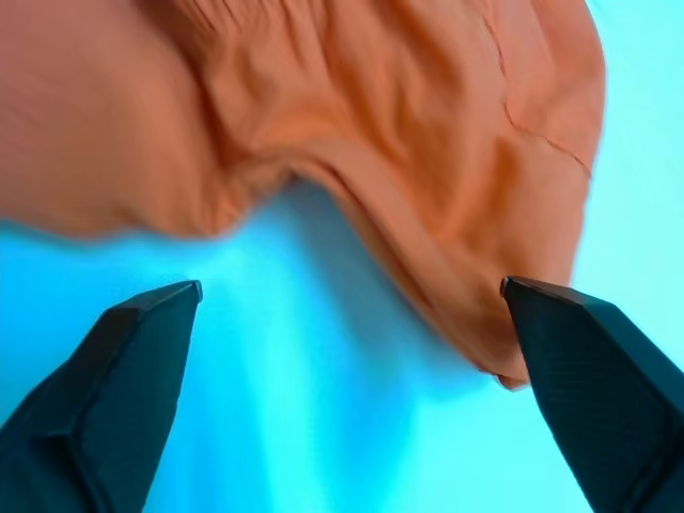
Q1. Give the depth of the spot at x=439, y=488 relative to the camera.
A1. Approx. 114 mm

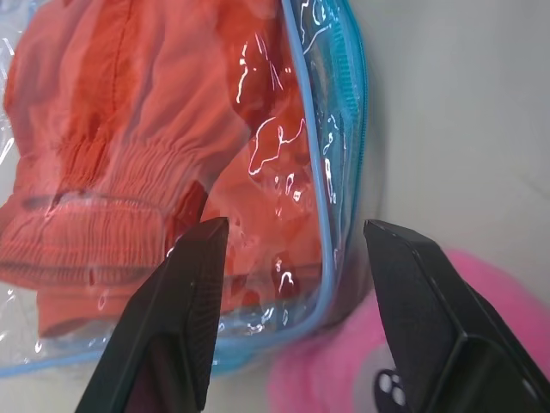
Q2. Give the depth of the spot at x=527, y=200 relative to the camera.
A2. Approx. 121 mm

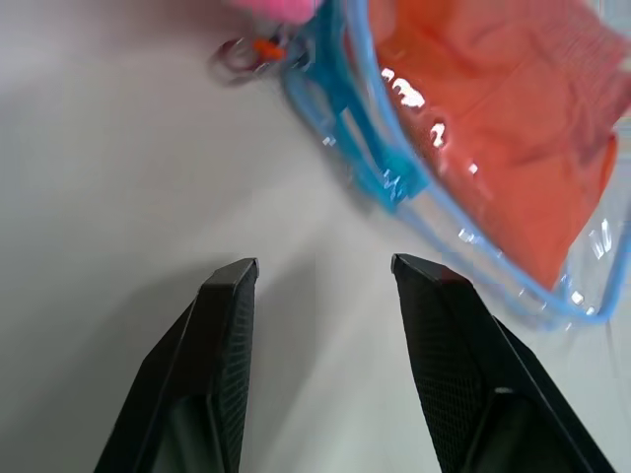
Q3. Give the depth of the spot at x=263, y=35 relative to the camera.
A3. Approx. 130 mm

